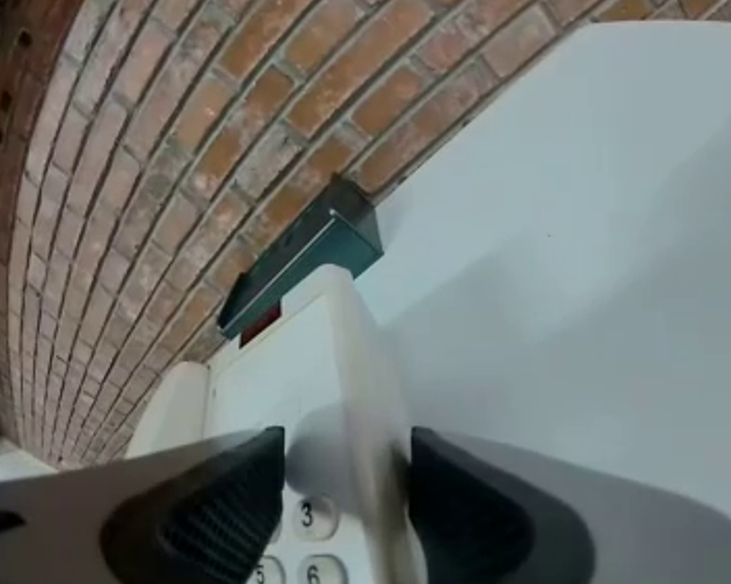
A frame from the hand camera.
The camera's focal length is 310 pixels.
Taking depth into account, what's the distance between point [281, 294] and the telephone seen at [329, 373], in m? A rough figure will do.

Close to 0.28 m.

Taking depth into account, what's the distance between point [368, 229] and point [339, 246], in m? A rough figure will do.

Close to 0.05 m.

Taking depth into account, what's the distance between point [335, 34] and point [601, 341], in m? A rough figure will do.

Close to 0.42 m.

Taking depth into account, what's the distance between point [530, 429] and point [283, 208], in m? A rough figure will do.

Close to 0.42 m.

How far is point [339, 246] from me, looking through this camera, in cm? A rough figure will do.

Maybe 34 cm.

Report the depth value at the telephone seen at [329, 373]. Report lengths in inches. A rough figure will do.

About 4 in from the camera.

